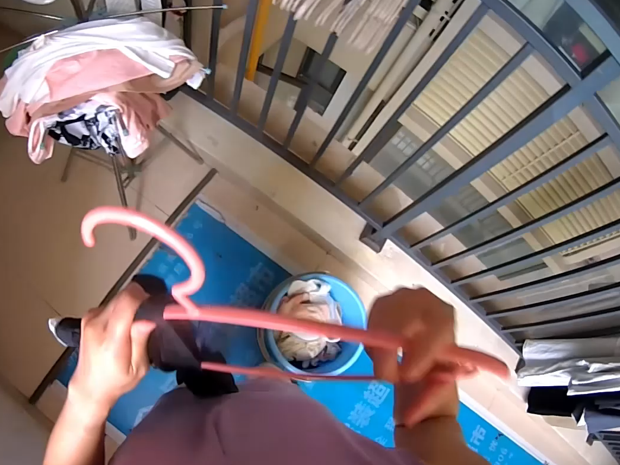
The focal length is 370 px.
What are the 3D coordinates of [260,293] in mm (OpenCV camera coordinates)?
(-186, 234, 1375)

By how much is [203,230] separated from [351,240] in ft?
1.950

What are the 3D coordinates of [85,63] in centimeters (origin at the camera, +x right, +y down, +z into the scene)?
(-41.3, -33.3, 54.7)

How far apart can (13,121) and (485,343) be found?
5.991ft

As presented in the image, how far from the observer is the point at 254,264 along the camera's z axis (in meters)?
1.417

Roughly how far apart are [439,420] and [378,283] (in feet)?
3.642

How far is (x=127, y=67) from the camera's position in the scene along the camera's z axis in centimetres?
60.2

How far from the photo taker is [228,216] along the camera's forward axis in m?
1.434

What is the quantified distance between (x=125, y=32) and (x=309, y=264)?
3.624 ft

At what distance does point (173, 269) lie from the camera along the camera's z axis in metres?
1.315

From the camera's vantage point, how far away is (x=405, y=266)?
4.767 feet

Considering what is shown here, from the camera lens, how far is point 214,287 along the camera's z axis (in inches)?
52.94

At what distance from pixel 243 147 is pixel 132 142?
689mm

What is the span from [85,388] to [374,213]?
1391mm

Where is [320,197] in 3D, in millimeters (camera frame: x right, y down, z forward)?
(43, -135, 1402)

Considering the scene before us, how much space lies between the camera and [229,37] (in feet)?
5.306

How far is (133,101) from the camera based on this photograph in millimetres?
682

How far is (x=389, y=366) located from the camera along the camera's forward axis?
218mm
